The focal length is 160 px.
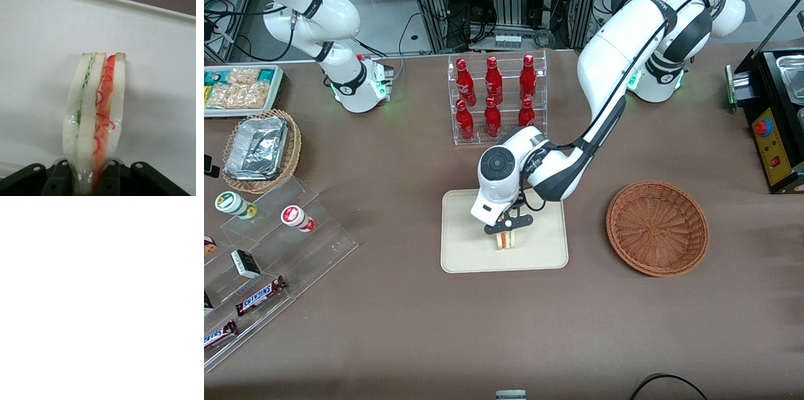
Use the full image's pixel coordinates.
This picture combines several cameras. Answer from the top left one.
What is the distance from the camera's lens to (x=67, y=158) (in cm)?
12.6

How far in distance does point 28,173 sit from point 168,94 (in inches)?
7.26

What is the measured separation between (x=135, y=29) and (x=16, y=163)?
25.8 cm

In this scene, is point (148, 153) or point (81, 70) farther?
point (148, 153)

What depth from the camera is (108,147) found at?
12.7cm

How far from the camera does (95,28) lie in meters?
0.196

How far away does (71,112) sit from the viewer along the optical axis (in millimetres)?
141

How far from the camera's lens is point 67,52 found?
8.03 inches

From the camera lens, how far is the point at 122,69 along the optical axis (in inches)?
6.72

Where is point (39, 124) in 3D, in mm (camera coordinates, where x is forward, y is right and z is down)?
(228, -83, 38)

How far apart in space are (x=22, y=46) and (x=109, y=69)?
119mm

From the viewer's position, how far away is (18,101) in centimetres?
22.1

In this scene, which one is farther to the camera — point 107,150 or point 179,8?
point 179,8

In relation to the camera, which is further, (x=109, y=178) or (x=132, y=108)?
(x=132, y=108)

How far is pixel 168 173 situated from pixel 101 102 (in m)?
0.178

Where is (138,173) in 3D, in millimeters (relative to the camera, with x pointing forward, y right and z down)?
(103, 27, 50)

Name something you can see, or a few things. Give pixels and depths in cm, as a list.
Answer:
- sandwich [94,118]: 13.6 cm
- tray [182,81]: 20.6 cm

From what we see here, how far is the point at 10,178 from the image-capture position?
0.330ft
